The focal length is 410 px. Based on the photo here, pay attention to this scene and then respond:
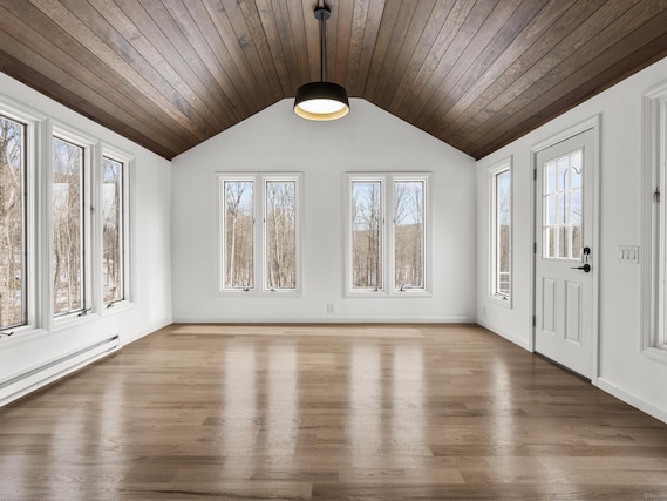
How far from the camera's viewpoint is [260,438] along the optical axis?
7.90ft

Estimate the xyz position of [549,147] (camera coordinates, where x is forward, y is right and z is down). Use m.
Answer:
(4.06, 2.12, -1.01)

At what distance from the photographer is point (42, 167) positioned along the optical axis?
11.0 ft

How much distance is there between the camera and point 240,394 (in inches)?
122

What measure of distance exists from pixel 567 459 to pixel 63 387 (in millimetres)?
3576

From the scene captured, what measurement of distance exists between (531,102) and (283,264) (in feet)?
12.0

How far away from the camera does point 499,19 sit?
9.60 feet

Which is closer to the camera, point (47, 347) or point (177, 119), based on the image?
point (47, 347)

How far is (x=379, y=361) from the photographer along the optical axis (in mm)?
3990

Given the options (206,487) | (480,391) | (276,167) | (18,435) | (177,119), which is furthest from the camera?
(276,167)

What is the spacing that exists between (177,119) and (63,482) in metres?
3.82

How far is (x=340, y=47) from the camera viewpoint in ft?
14.1

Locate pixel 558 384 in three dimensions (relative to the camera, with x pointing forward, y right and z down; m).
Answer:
(3.39, 1.85, 1.10)

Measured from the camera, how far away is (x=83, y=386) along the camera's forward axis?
3.31m

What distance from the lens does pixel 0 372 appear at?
290cm

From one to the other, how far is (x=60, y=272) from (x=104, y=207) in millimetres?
984

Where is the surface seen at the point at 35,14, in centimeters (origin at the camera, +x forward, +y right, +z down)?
(249, -181, -144)

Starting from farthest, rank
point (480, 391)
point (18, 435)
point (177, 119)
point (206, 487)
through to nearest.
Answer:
point (177, 119) → point (480, 391) → point (18, 435) → point (206, 487)

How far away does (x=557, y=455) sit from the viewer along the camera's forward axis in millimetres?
2228

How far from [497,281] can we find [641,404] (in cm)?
269

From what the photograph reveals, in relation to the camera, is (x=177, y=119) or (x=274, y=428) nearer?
(x=274, y=428)

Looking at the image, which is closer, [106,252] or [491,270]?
[106,252]

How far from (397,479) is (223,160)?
4889 millimetres
